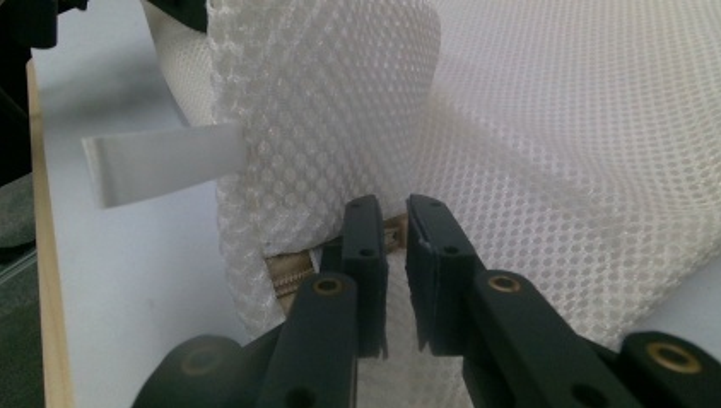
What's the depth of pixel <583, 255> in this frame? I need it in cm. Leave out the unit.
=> 11.1
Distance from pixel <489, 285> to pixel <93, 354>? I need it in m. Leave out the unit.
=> 0.171
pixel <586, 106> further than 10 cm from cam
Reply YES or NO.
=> YES
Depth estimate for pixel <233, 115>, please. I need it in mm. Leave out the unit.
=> 86
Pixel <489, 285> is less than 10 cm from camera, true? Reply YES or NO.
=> YES
